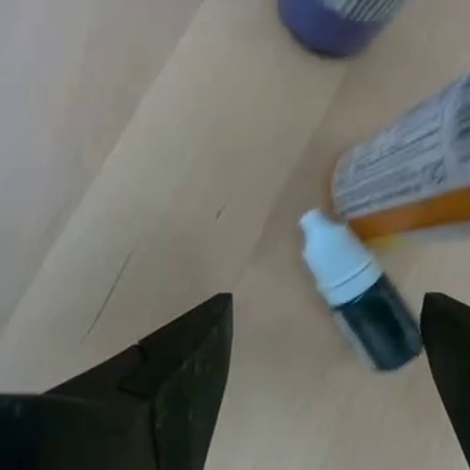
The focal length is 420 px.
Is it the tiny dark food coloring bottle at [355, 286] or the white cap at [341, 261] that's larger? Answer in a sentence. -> Comparing the real dimensions of the tiny dark food coloring bottle at [355, 286] and the white cap at [341, 261], the bigger is the tiny dark food coloring bottle.
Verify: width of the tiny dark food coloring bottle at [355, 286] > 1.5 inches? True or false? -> False.
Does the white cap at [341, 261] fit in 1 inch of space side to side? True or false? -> True.
